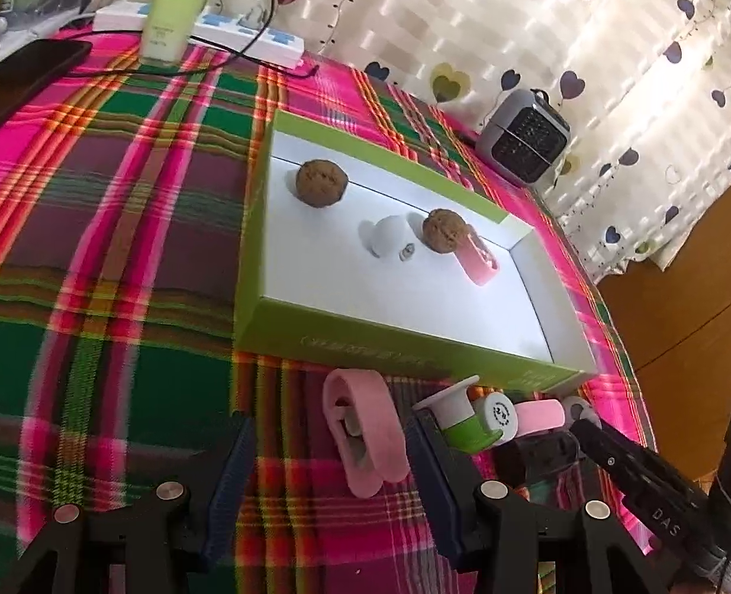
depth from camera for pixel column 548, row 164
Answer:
About 46.3 centimeters.
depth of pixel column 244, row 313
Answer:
Pixel column 244, row 313 sits about 12.7 centimeters away.
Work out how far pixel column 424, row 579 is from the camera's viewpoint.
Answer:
11.7 centimeters from the camera.
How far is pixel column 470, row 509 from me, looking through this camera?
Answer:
Close to 6.7 centimeters.
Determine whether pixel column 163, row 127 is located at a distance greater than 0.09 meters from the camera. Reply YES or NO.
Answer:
YES
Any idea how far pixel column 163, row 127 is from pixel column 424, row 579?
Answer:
~28.5 centimeters
